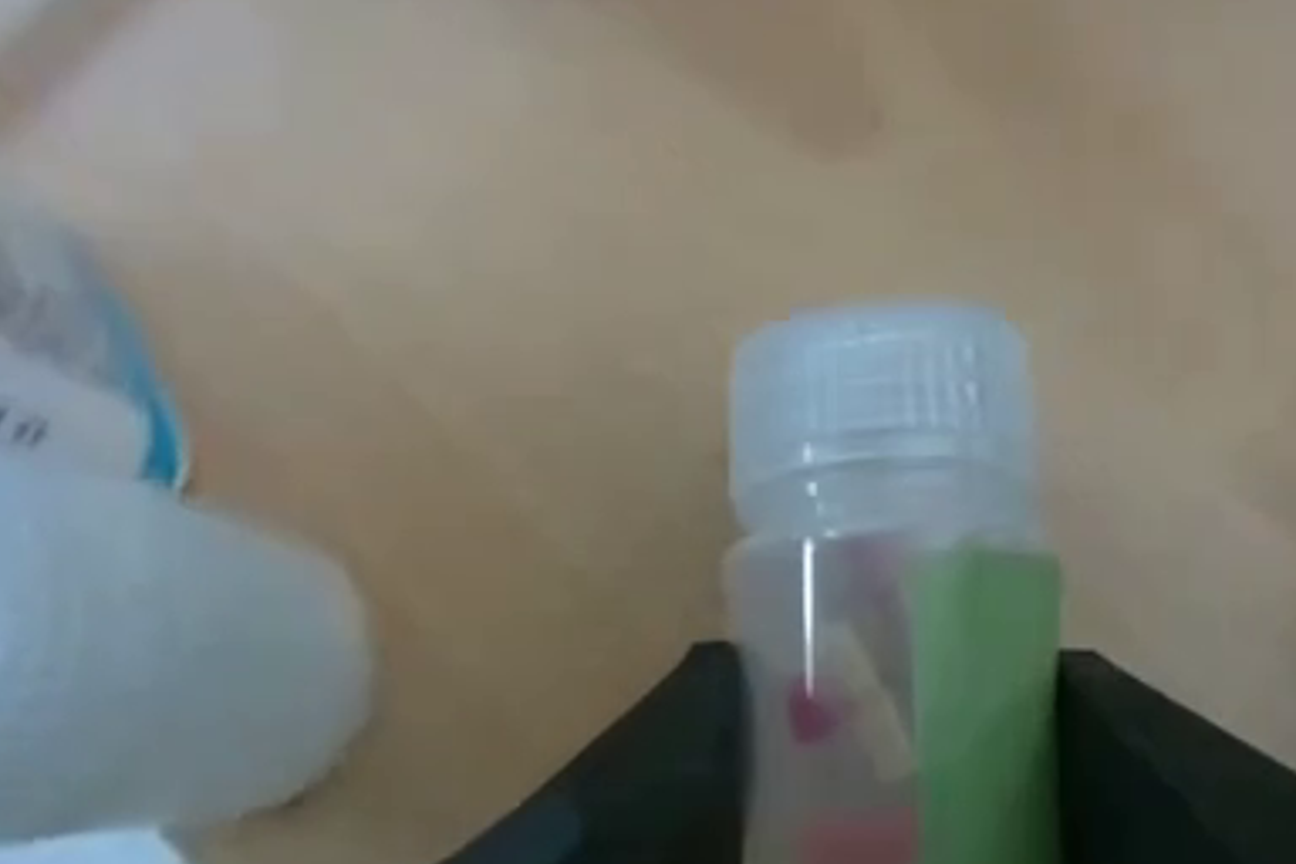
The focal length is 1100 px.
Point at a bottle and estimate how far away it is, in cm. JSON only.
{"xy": [892, 575], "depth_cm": 10.0}
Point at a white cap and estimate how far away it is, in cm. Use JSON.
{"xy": [869, 383], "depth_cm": 10.6}
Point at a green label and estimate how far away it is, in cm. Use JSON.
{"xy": [980, 592], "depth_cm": 10.0}
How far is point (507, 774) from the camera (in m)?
0.139
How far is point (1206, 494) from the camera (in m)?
0.144
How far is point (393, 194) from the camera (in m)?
0.156
